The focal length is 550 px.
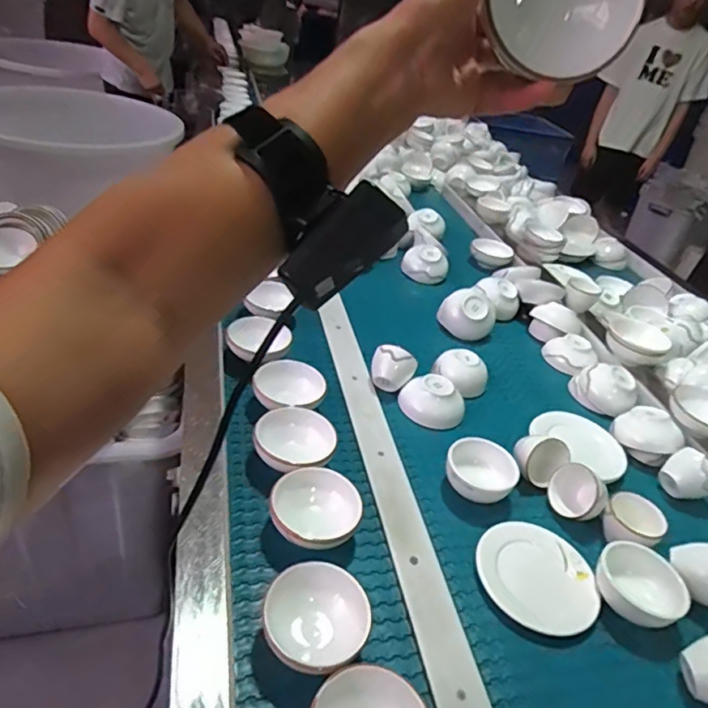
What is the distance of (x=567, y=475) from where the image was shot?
808mm

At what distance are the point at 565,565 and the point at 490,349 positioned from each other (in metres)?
0.493

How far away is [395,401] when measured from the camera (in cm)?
90.9

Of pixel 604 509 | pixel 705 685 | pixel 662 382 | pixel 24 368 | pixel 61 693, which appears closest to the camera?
pixel 24 368

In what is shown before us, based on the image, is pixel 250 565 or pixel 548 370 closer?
pixel 250 565

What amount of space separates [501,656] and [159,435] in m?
0.694

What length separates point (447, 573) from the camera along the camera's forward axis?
26.15 inches

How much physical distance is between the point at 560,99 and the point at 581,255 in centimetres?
125.6

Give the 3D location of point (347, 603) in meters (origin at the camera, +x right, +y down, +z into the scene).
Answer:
(-0.006, 0.253, 0.558)

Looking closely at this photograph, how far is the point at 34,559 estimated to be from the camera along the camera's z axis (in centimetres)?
112.4

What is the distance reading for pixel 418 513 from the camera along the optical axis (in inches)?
28.57

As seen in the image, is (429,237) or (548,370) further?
(429,237)

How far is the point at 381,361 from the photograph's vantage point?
0.904 metres

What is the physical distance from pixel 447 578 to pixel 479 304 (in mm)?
569

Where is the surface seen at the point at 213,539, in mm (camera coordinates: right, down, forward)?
(-151, 199, 592)

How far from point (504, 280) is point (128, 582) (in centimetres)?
105.6

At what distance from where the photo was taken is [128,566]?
3.901 feet

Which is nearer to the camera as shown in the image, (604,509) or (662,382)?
(604,509)

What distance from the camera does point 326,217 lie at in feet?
0.943

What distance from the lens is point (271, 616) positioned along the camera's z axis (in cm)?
55.0

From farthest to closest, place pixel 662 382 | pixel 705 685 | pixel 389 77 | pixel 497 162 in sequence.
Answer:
pixel 497 162 → pixel 662 382 → pixel 705 685 → pixel 389 77

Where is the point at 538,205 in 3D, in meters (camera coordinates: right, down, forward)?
(0.575, -0.464, 1.717)

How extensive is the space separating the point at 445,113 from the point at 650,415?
2.399ft
